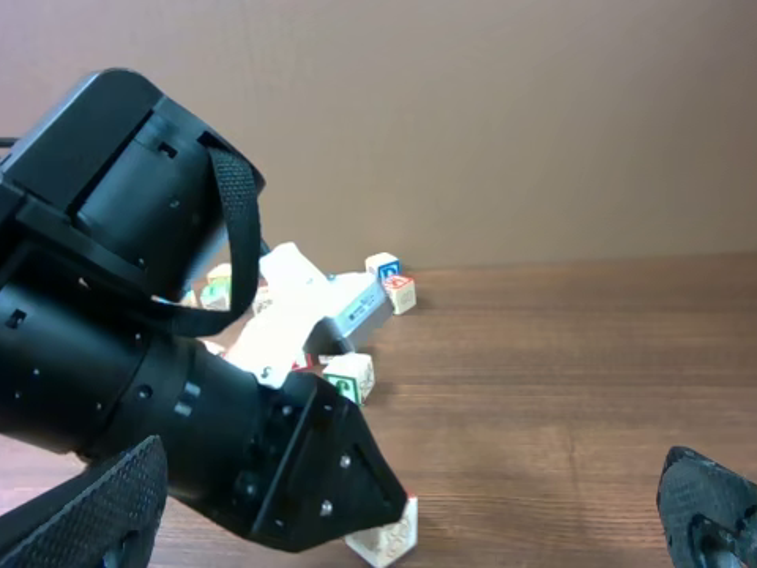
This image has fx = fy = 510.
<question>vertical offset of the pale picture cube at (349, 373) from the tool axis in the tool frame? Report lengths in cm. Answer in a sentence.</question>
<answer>The up/down offset of the pale picture cube at (349, 373) from the tool axis, in the gripper's frame, is 16.0 centimeters down.</answer>
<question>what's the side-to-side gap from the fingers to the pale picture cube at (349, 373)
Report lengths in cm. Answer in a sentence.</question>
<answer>The side offset from the fingertips to the pale picture cube at (349, 373) works out to 5.2 centimeters left.</answer>
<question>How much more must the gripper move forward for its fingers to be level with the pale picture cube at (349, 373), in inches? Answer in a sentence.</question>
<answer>Counting only the direction the gripper points, the pale picture cube at (349, 373) is ahead of the jaw tips by 10.4 inches.</answer>
